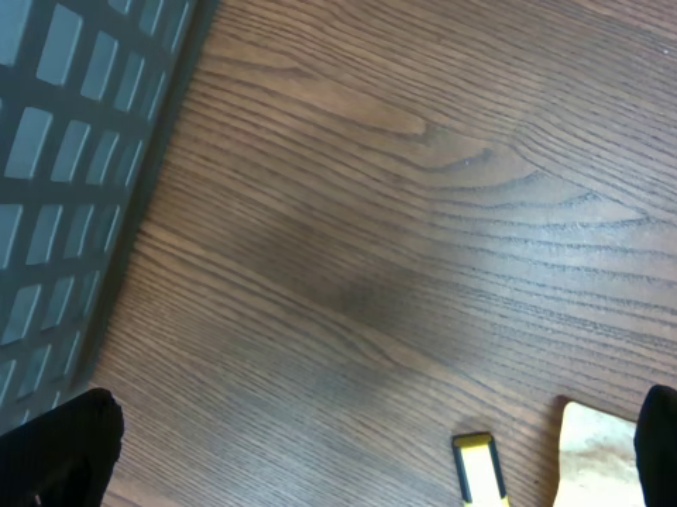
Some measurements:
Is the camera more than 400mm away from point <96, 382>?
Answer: No.
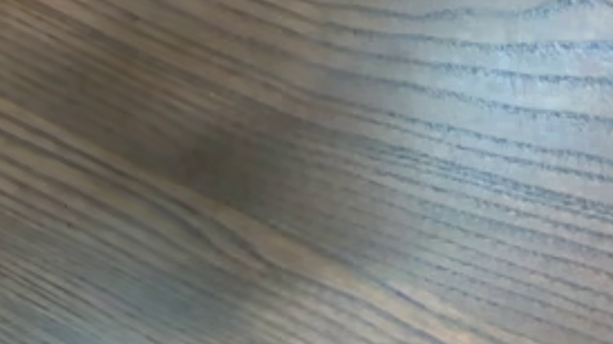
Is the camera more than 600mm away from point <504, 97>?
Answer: No.
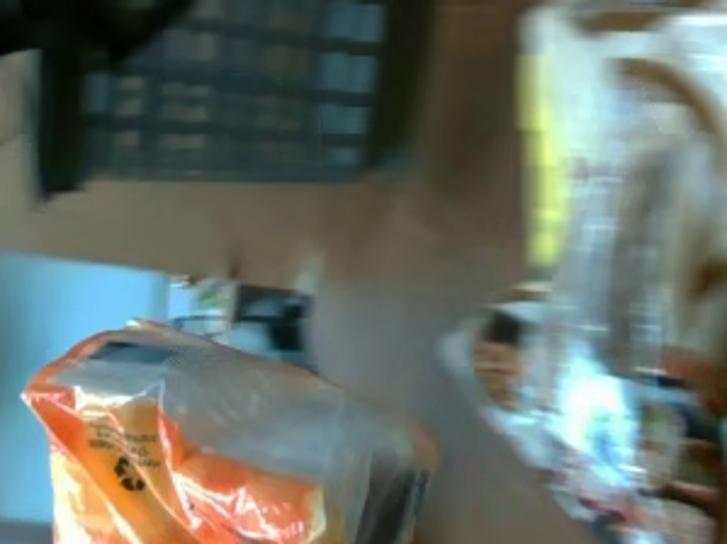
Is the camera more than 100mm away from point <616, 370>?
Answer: Yes.
